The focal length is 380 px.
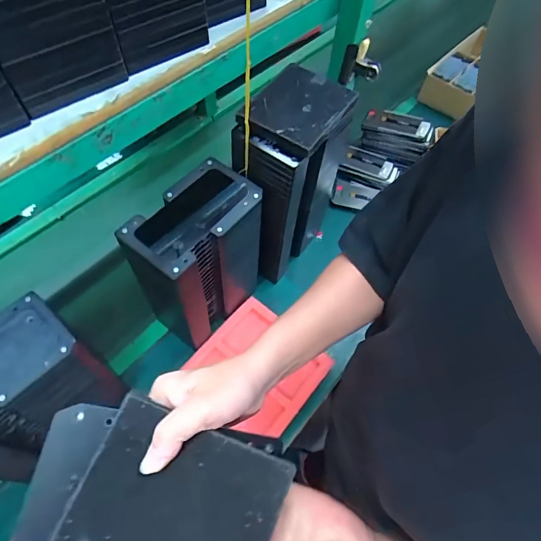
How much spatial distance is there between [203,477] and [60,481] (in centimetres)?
10.6

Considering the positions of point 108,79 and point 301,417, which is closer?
point 108,79

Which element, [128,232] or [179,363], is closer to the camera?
[128,232]

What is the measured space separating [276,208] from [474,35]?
1130 millimetres

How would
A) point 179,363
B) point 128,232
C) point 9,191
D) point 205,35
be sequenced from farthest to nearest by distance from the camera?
point 179,363 → point 128,232 → point 205,35 → point 9,191

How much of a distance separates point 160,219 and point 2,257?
1.675 feet

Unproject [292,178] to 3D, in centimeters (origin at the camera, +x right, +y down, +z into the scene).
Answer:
(3.0, -13.0, 54.4)

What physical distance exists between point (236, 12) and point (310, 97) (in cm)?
15.1

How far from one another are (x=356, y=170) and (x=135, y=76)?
2.159 feet

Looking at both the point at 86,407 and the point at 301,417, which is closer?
the point at 86,407

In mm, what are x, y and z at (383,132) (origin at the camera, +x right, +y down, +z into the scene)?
(283, -345, 962)

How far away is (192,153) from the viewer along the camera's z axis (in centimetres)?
105.0

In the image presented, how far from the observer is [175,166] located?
1.017 meters

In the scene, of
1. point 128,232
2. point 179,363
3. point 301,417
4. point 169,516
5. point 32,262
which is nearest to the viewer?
point 169,516

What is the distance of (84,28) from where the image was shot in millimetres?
358

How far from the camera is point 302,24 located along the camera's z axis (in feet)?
1.830

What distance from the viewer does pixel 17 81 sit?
352 millimetres

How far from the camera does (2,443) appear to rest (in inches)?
19.14

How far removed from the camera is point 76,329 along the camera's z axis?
2.530 ft

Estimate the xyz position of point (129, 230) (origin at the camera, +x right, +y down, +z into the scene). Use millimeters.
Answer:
(-187, -53, 509)

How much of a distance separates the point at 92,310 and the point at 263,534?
1.998 feet

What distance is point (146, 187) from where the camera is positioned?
0.974m

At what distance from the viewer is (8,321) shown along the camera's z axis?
0.487 meters
